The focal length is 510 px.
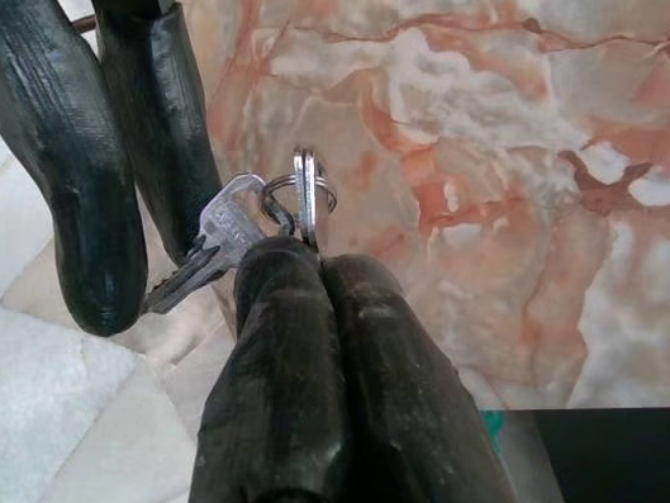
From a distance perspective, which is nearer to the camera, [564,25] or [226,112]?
[564,25]

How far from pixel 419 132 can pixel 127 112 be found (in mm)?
313

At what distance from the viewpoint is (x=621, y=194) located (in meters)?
0.32

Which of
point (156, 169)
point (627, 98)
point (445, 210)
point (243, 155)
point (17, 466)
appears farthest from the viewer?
point (17, 466)

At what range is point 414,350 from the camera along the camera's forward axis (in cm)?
6.5

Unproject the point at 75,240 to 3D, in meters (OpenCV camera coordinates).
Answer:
(-0.052, -0.002, 0.099)

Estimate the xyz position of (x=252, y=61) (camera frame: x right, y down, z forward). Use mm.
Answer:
(-85, -194, 511)

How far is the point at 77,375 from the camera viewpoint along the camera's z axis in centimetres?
75.7

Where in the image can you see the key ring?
[305, 195]

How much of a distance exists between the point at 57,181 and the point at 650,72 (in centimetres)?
32.0

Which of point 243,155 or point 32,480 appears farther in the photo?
point 32,480

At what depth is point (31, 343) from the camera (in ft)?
2.40

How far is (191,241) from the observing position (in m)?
0.12

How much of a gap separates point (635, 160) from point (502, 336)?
6.32 inches

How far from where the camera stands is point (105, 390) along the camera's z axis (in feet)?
2.54

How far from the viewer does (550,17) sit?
32.1cm

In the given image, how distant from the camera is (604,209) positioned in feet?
1.09

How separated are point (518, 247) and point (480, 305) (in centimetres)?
6.0
